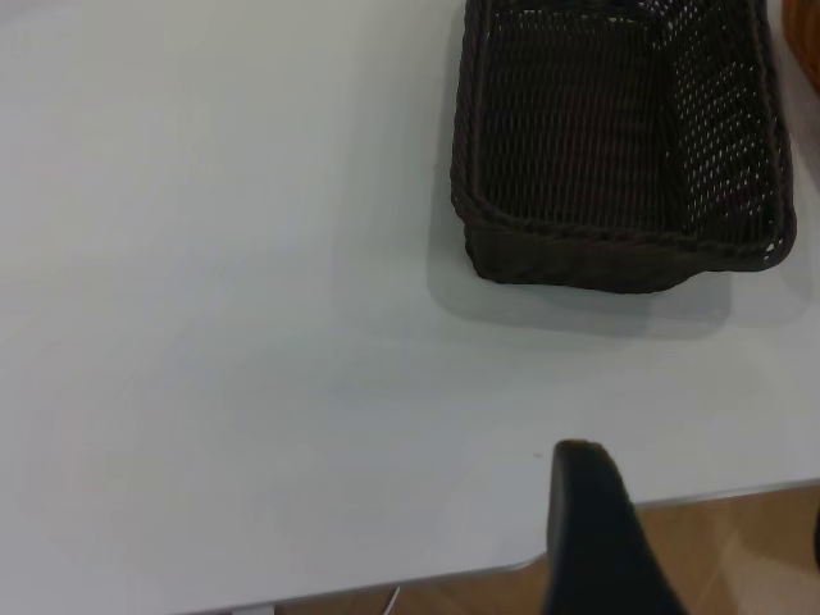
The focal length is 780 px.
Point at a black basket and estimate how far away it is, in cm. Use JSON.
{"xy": [615, 141], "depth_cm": 57.3}
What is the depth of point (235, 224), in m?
0.546
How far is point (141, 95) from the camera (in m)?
0.592
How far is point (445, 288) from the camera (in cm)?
53.0
